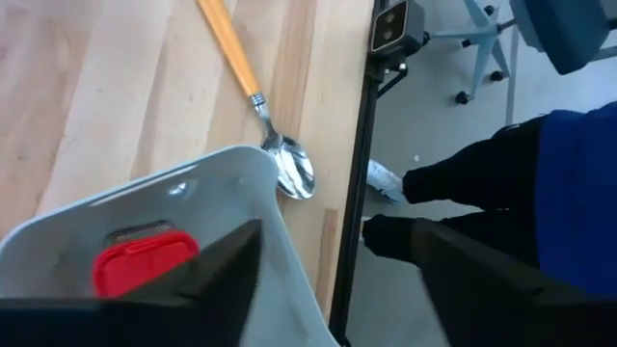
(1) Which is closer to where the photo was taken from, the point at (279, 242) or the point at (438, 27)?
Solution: The point at (279, 242)
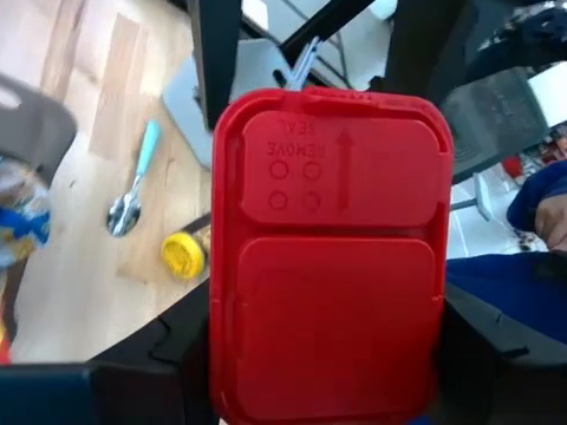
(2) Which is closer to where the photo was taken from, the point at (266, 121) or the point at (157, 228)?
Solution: The point at (266, 121)
